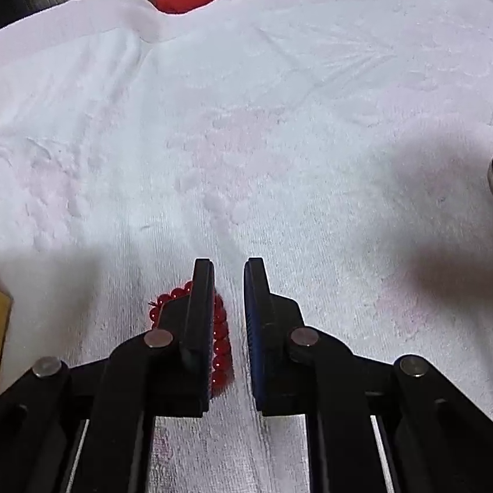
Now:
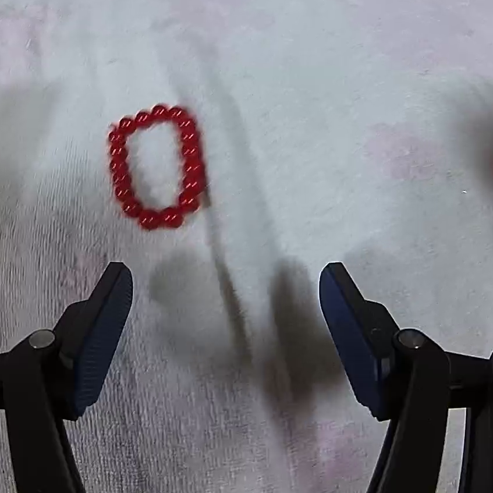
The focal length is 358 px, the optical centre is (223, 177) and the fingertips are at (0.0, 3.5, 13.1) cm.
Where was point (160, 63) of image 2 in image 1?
[186, 230]
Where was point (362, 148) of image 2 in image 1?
[370, 309]
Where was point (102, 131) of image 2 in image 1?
[142, 305]
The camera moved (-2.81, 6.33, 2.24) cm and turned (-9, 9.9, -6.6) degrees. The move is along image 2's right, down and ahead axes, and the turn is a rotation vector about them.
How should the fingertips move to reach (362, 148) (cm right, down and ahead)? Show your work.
Match in image 1: (370, 309)
Lens distortion: too large to triangulate
Depth ≈ 16.9 cm
Right of the camera ≈ 7.0 cm
Down from the camera ≈ -1.4 cm
From the fingertips = (right, down, depth) − fingertips = (7.0, -1.4, 16.9) − (0.0, 3.5, 13.1) = (7.0, -4.9, 3.8) cm
Would closing now pinch that exact spot? no
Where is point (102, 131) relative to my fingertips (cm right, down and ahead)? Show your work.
Match in image 1: (142, 305)
Lens distortion: too large to triangulate
Depth ≈ 18.1 cm
Right of the camera ≈ -6.4 cm
Down from the camera ≈ -2.4 cm
From the fingertips = (right, down, depth) − fingertips = (-6.4, -2.4, 18.1) − (0.0, 3.5, 13.1) = (-6.4, -5.9, 5.0) cm
Would closing now pinch that exact spot? no
